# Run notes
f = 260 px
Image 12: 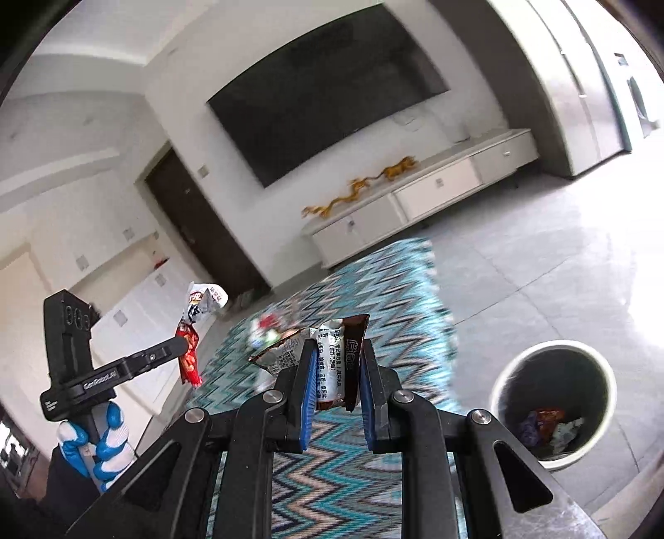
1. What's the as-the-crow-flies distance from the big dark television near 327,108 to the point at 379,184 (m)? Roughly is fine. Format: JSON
{"result_m": 0.6}
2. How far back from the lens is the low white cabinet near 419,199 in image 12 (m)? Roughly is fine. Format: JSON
{"result_m": 1.5}
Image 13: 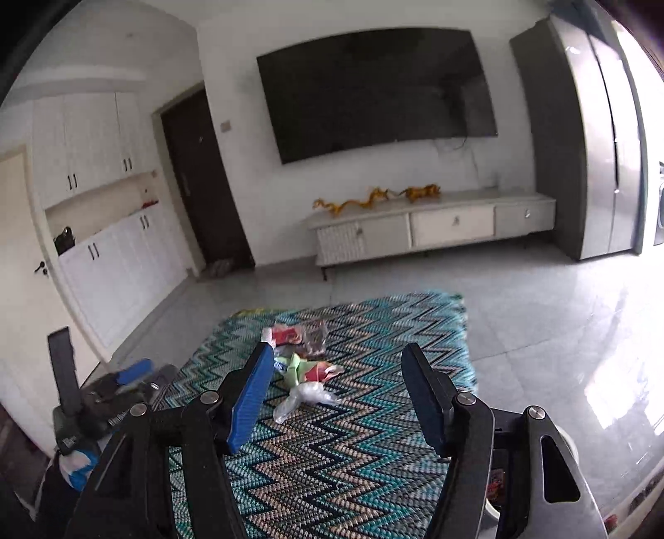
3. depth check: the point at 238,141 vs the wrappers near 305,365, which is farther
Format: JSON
{"result": "point at 238,141"}
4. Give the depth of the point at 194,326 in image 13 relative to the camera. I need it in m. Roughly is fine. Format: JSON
{"result_m": 1.6}
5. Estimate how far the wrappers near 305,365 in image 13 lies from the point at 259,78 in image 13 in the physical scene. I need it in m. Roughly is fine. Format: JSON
{"result_m": 1.9}
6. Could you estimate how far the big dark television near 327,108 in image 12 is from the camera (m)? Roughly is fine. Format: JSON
{"result_m": 1.4}
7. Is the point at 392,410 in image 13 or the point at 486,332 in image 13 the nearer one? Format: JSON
{"result": "point at 392,410 in image 13"}
